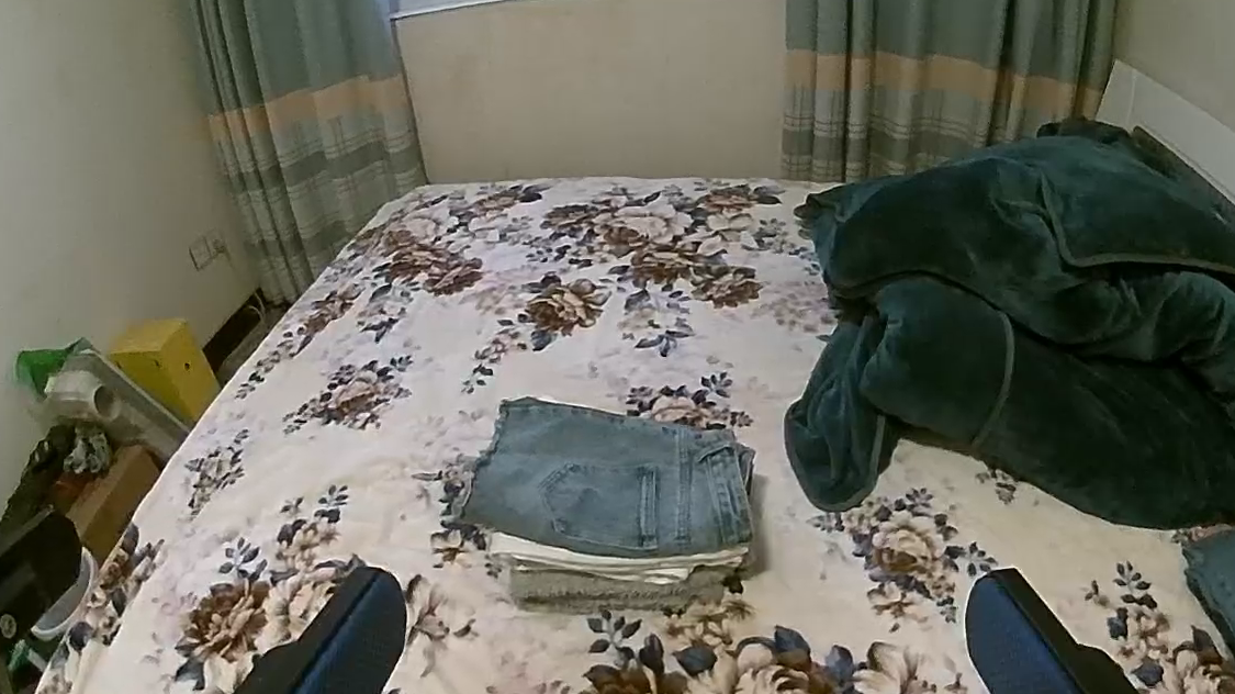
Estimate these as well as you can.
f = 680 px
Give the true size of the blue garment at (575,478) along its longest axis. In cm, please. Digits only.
31
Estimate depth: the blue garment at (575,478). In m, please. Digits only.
0.76
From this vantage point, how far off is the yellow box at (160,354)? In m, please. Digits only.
1.47
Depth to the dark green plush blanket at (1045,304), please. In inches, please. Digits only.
34
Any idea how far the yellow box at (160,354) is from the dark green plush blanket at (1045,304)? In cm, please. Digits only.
208
